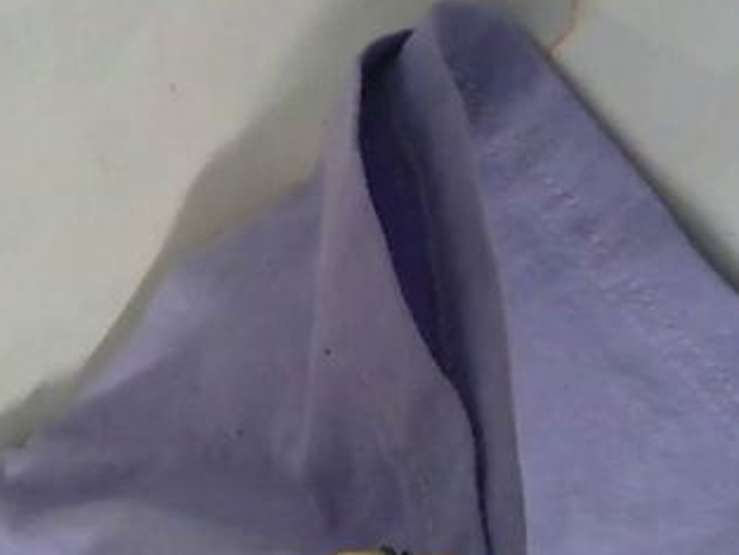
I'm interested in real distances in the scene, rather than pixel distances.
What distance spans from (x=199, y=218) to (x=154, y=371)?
51 millimetres

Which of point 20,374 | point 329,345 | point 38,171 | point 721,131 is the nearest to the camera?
point 721,131

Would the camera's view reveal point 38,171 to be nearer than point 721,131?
No

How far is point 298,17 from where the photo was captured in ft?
0.64

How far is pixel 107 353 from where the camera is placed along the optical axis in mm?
287

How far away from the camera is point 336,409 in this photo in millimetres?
225

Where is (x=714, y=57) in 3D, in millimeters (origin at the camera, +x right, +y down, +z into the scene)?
(58, -37, 153)

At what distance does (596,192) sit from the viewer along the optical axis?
0.17 meters

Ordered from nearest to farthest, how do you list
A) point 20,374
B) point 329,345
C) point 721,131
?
point 721,131 < point 329,345 < point 20,374

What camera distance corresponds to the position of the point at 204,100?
0.22m

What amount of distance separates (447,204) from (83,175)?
0.11m

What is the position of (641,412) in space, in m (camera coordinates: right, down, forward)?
(0.056, 0.028, 0.191)

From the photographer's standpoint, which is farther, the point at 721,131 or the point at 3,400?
the point at 3,400

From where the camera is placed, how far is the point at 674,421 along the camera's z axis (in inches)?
7.40

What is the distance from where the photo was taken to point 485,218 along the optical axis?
0.19 metres

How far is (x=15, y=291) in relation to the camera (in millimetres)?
299

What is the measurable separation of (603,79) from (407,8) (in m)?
0.04

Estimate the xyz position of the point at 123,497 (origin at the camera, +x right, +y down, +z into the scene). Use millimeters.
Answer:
(-76, 68, 291)

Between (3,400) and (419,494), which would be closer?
(419,494)

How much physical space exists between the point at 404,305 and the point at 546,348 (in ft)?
0.10

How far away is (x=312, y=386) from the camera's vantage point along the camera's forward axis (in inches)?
8.96

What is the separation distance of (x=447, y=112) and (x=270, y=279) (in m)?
0.07

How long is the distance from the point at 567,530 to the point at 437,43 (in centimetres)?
11.8
